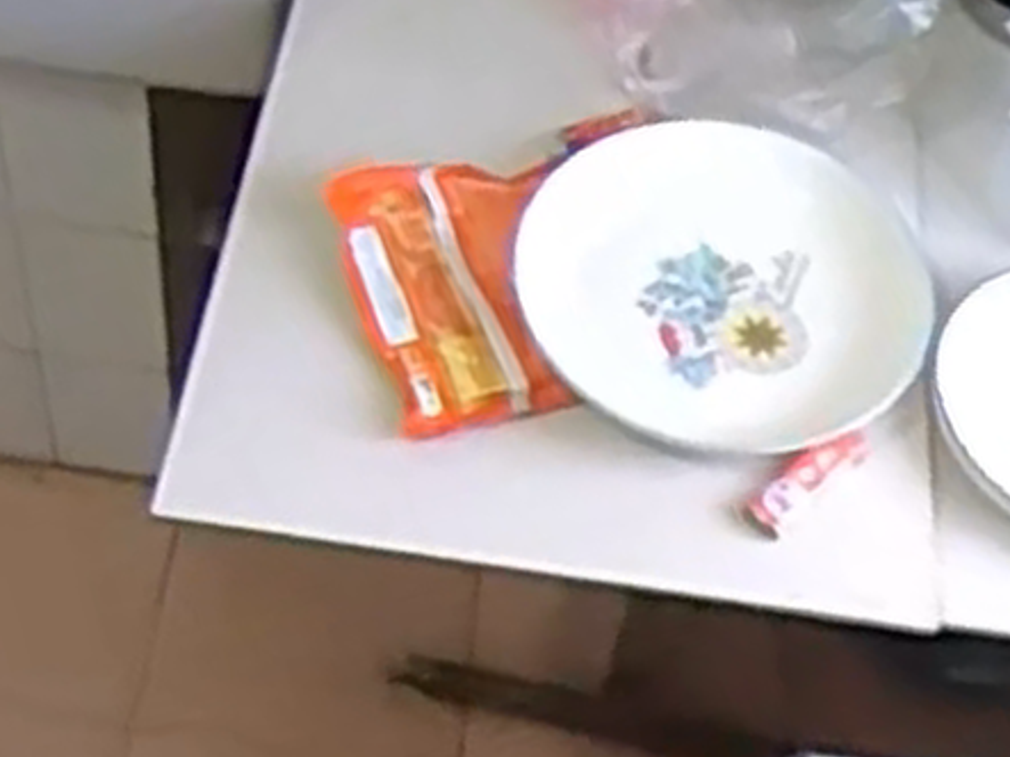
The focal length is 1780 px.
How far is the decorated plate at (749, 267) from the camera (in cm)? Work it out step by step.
Edges: (513, 285), (933, 285)
True size ≈ 23.4 cm
Size in the image = 933 - 513 = 420 px
Distance from the camera = focal length × true size / size in the image = 1780 × 23.4 / 420 = 99.2 cm
